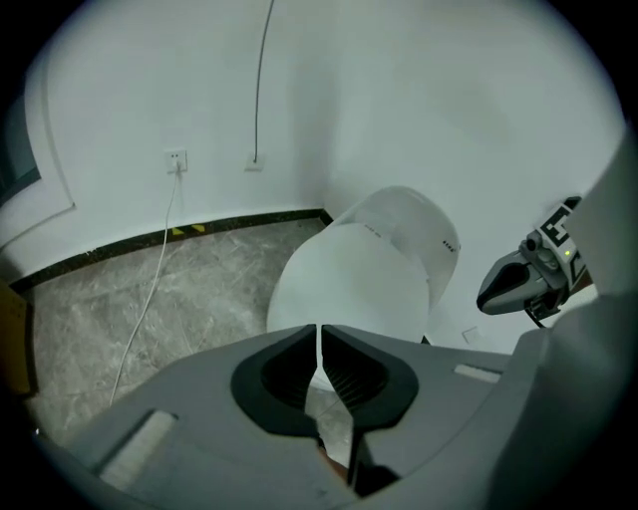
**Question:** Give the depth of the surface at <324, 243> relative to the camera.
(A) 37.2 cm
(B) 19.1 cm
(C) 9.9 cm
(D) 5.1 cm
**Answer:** A

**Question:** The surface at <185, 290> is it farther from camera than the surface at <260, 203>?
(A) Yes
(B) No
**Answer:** B

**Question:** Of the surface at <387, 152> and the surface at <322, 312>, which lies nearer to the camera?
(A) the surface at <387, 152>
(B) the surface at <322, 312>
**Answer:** B

